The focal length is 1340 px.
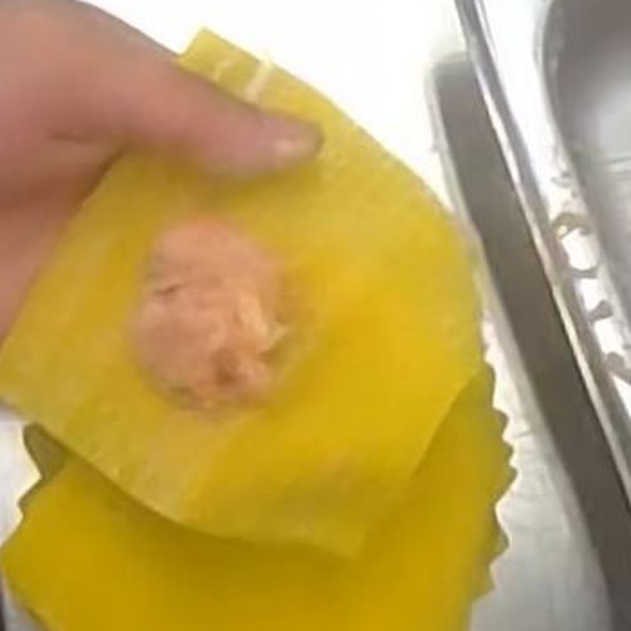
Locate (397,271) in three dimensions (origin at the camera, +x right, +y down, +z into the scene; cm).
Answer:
(1.7, -0.9, 28.6)

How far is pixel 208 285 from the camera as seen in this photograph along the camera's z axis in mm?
271

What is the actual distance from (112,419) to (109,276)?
0.032 m

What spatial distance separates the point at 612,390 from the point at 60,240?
0.437 feet

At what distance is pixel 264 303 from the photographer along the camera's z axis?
276 millimetres

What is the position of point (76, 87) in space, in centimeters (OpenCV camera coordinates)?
(-4.8, -4.6, 26.9)

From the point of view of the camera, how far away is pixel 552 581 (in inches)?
14.81

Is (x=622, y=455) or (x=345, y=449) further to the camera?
(x=622, y=455)

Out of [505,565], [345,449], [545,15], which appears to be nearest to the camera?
[345,449]

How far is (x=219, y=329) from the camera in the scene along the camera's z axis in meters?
0.266

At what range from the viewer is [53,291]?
0.993ft

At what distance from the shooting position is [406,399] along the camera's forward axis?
0.888 ft

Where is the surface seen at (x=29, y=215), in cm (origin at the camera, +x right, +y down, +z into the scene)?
(-6.4, -2.2, 29.8)

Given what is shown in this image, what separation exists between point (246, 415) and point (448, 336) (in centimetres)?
4.5

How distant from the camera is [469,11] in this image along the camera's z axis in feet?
1.110

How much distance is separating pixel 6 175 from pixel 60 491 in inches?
3.75

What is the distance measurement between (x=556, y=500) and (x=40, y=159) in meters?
0.181

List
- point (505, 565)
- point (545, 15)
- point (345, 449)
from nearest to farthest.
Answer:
1. point (345, 449)
2. point (545, 15)
3. point (505, 565)

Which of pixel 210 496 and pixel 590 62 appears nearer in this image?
pixel 210 496

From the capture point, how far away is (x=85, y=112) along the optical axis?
270mm

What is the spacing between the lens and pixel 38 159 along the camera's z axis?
277mm

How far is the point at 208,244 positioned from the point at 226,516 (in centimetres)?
5.6

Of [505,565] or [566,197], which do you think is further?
[505,565]
